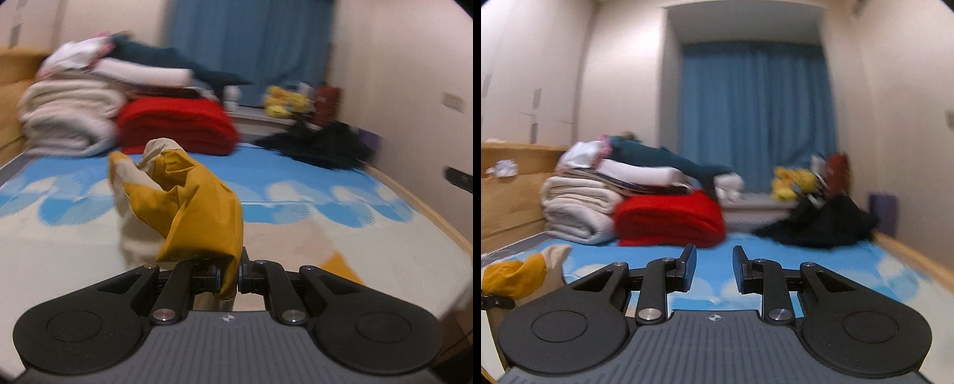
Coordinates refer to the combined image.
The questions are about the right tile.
How far does pixel (x=664, y=119) lie from the point of view of this shot? Tell me briefly. Close to 5.5 feet.
How far does pixel (x=627, y=121) lie from the point of view of this shot? Tell me briefly. Close to 5.2 feet.
How far does the red blanket at (x=670, y=218) lie from the point of view of this shot? Tell me briefly. Close to 3.4 feet.
How far does the blue curtain at (x=755, y=112) lie from the point of view of this shot? Tell me briefly. Close to 6.9 feet.
How far does pixel (x=864, y=235) lie from the point of view of this shot? Tell me briefly. Close to 3.0 feet.
